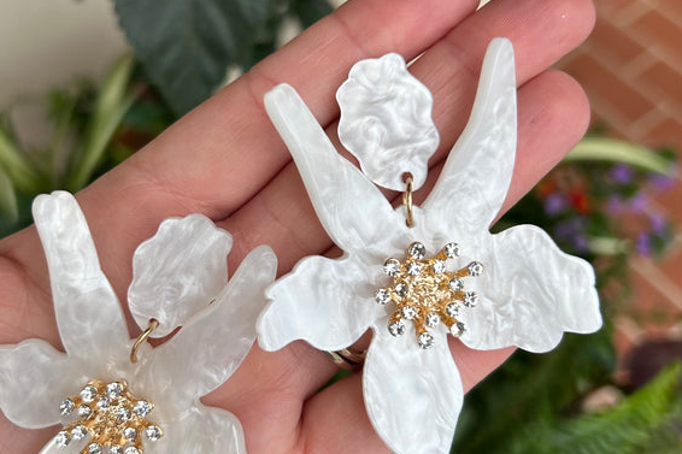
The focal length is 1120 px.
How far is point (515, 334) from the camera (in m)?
0.220
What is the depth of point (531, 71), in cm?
23.0
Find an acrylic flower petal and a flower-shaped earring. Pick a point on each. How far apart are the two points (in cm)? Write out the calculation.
Acrylic flower petal: pixel (480, 153), depth ≈ 21.9 cm
Flower-shaped earring: pixel (421, 248), depth ≈ 22.4 cm
Difference in the image plane ≈ 2.2 cm
Depth difference = 22.4 − 21.9 = 0.5 cm
Straight-line distance = √(difference in the image plane² + depth difference²) = √(2.2² + 0.5²) = 2.3 cm
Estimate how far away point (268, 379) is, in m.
0.220
